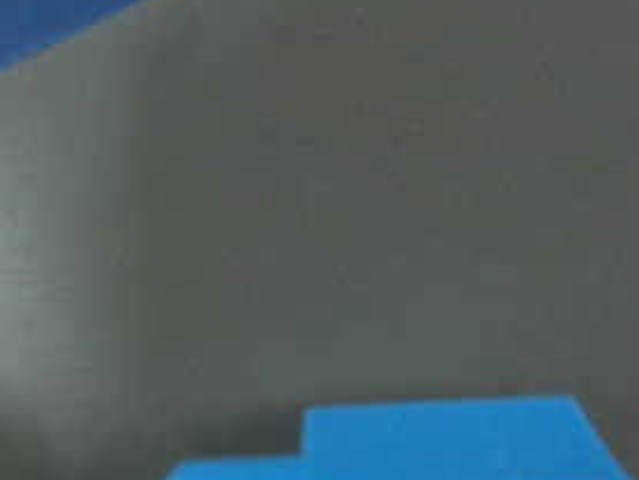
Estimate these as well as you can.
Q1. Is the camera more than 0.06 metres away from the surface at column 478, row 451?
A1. Yes

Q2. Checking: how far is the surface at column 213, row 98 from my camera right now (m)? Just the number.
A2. 0.141

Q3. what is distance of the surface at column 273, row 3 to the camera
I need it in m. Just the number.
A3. 0.139

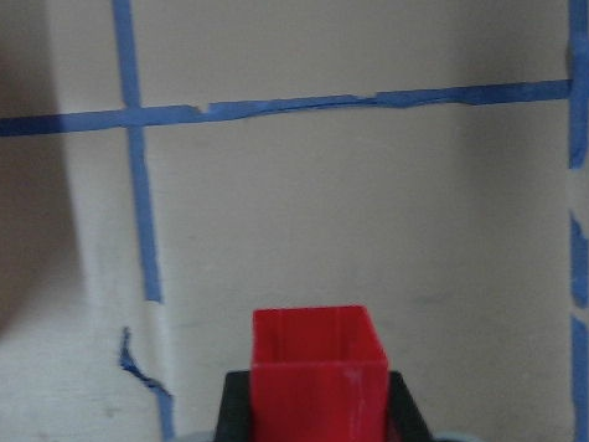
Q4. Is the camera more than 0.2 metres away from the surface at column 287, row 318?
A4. No

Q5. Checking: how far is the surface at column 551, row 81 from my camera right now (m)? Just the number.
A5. 0.304

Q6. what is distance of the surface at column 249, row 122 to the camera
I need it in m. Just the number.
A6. 0.308

